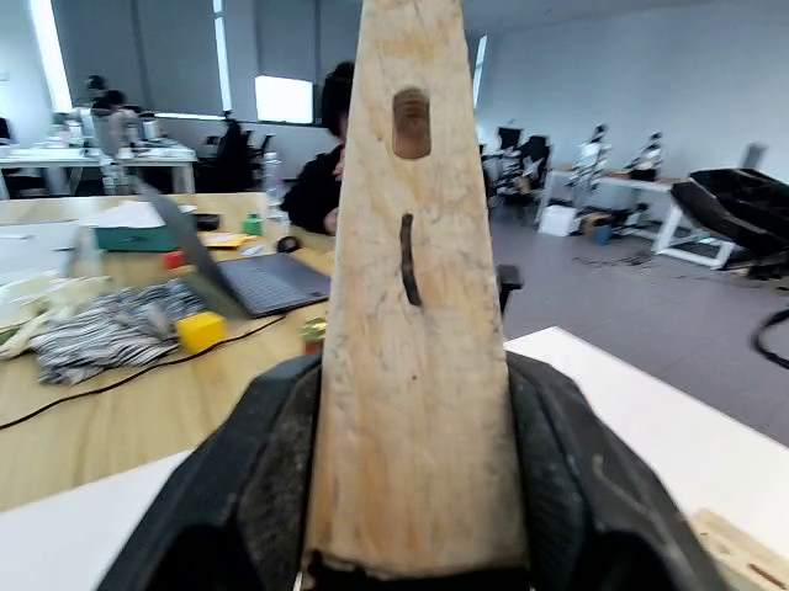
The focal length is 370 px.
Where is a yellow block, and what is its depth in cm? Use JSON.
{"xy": [204, 329], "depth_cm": 59.2}
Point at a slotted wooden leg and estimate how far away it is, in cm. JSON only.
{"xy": [414, 499], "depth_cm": 7.1}
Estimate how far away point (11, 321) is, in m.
0.606
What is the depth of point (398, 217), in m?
0.091
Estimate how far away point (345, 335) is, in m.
0.082
